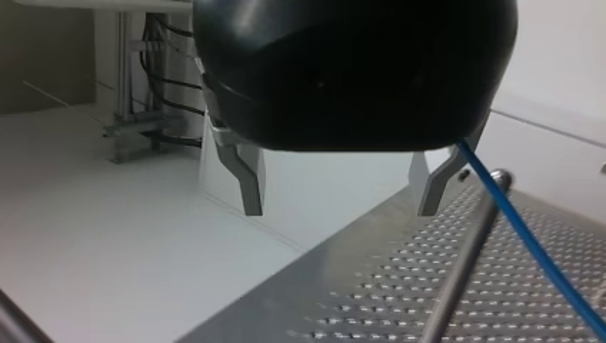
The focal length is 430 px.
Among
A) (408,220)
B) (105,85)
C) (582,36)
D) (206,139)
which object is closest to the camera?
(408,220)

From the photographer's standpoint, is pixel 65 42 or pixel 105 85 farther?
pixel 105 85

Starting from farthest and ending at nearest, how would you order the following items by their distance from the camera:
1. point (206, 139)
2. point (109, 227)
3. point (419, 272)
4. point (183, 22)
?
point (183, 22), point (206, 139), point (109, 227), point (419, 272)

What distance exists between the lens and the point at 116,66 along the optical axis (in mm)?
1810

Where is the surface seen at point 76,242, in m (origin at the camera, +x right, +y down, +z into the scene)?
(-0.739, 0.182, 1.392)

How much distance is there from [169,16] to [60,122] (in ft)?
2.770

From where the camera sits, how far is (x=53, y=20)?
217.8cm

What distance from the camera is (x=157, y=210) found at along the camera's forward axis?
163.7 cm

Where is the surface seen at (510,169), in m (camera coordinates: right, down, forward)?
(0.510, -0.040, 1.095)

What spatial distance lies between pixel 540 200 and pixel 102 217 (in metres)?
1.393

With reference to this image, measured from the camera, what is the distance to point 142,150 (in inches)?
79.75

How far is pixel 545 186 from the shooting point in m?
1.060

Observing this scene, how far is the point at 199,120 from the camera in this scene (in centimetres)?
199.6

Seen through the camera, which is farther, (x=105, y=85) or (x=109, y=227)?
(x=105, y=85)

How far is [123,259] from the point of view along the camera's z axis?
1.360 metres

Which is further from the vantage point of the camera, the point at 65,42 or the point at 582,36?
the point at 65,42

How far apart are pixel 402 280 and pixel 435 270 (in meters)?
0.045

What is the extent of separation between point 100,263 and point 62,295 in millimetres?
156

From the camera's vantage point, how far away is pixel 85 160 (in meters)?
1.877

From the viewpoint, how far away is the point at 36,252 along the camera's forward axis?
4.314ft

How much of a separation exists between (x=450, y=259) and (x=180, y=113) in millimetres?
1816

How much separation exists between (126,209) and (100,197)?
126 millimetres

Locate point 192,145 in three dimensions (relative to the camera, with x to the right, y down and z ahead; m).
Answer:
(-0.538, -0.186, 2.018)
